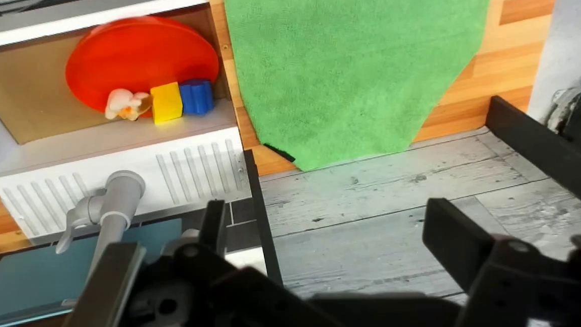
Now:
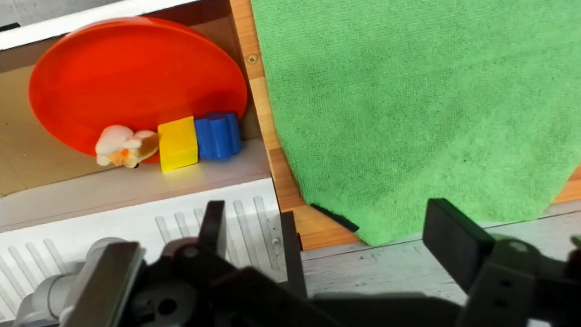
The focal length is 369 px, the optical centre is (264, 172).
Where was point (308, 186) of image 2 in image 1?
[262, 132]
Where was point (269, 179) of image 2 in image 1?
[235, 127]
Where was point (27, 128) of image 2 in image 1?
[45, 90]
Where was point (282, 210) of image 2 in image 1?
[244, 149]
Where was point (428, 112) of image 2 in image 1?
[337, 83]
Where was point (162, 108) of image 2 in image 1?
[153, 76]
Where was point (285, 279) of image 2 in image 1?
[249, 198]
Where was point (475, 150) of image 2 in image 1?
[367, 108]
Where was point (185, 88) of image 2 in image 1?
[173, 62]
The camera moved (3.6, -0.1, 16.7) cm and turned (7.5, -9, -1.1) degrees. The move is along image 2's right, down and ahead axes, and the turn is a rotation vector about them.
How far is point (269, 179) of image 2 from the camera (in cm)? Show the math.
In image 1: (235, 127)
Lens distortion: small
With the camera's turn undone = (235, 127) rotated by (-7.5, 9, 1.1) degrees = (294, 176)
Disparity in x = 294 - 269 = 25 px
Pixels from centre = 294 - 264 = 30 px
Depth = (focal length · move right - pixels from centre · move ahead) / disparity = (369 · 3.6 - 30 · 16.7) / 25 = (1328.4 - 501) / 25 = 827.4 / 25 = 33.1 cm
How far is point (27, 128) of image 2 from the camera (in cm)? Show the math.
In image 1: (45, 90)
Lens distortion: small
With the camera's turn undone = (45, 90) rotated by (-7.5, 9, 1.1) degrees = (122, 140)
Disparity in x = 122 - 27 = 95 px
Pixels from centre = 122 - 264 = -142 px
Depth = (focal length · move right - pixels from centre · move ahead) / disparity = (369 · 3.6 - (-142) · 16.7) / 95 = (1328.4 - (-2371.4)) / 95 = 3699.8 / 95 = 38.9 cm
